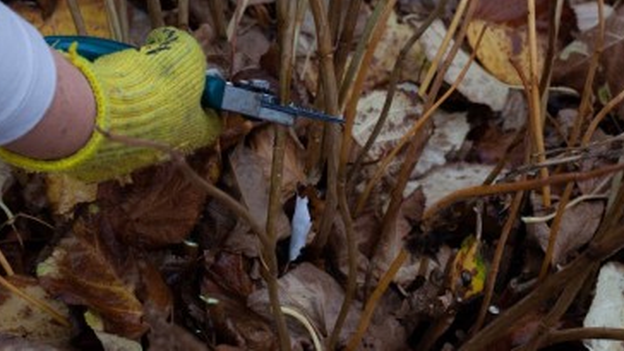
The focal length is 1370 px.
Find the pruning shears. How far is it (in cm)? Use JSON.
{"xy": [215, 88], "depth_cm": 89.4}
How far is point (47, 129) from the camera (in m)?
0.809
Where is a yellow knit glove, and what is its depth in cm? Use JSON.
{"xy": [139, 108], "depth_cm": 85.4}
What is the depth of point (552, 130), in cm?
109.0
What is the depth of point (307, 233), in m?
0.975
